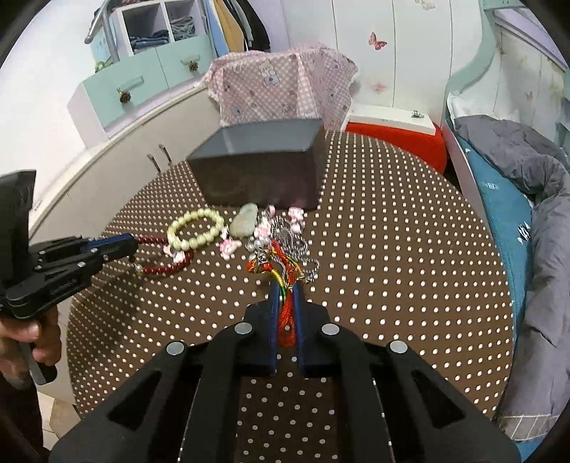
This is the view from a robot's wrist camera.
Question: Which is closest to the camera between point x=127, y=339 and point x=322, y=90?
Answer: point x=127, y=339

Question: Which is closest to the camera between point x=251, y=53 and point x=273, y=261?
Answer: point x=273, y=261

Question: Which is closest to the camera between point x=431, y=248 and point x=368, y=63?
Answer: point x=431, y=248

Question: If you stretched a string from point x=431, y=248 straight to point x=440, y=349, how long would it be in centimetres?
Answer: roughly 9.7 centimetres

